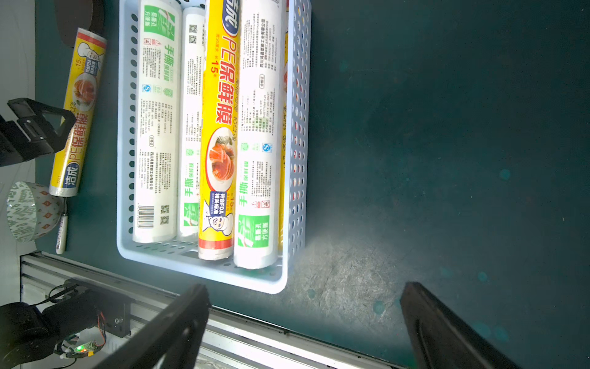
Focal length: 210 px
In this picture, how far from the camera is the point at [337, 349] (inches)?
10.8 inches.

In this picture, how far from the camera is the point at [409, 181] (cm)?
24.2 centimetres.

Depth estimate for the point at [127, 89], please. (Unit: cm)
28.0 centimetres.

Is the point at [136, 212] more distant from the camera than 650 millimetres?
No.

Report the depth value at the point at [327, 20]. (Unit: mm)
272 millimetres.

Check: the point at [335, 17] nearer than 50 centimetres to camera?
Yes.

